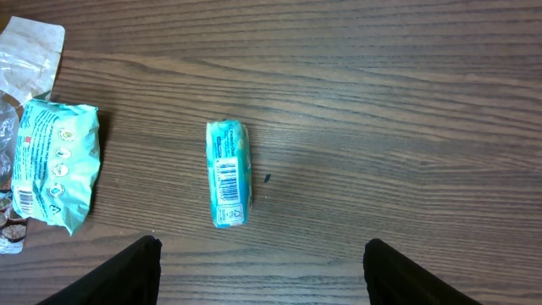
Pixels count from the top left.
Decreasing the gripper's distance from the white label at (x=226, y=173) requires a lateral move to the left.
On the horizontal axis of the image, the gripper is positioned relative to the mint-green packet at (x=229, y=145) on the right.
